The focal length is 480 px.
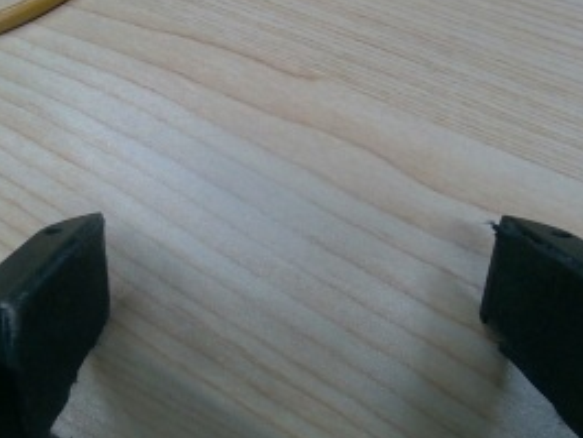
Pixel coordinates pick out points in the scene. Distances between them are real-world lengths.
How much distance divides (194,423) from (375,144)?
79 millimetres

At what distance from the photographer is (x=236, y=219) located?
4.40 inches

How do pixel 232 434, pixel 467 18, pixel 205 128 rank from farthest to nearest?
pixel 467 18 > pixel 205 128 > pixel 232 434

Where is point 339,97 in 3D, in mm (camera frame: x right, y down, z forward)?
(13, -33, 131)

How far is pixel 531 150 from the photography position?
127mm

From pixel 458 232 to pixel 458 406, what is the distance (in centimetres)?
3.9

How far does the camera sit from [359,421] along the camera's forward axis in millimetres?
94

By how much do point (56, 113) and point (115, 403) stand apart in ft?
0.25

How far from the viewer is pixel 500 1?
15.3 cm

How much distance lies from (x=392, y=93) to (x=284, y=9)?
4.4 centimetres

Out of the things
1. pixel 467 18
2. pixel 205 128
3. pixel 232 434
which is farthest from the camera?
pixel 467 18

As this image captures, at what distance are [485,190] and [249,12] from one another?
0.279ft

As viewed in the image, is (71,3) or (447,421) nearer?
(447,421)

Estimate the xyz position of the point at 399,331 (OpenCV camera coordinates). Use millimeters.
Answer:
(22, 24, 103)

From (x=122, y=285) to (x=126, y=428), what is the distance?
0.03m

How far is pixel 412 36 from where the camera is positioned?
14.4cm

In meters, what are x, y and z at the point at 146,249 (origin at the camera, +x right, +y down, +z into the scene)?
(-0.033, 0.007, 0.106)

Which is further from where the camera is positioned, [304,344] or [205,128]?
[205,128]

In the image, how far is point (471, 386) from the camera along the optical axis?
99 millimetres

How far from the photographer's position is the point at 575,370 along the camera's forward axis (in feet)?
0.23

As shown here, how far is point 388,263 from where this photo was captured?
0.11 meters

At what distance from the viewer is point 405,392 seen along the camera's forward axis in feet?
0.32
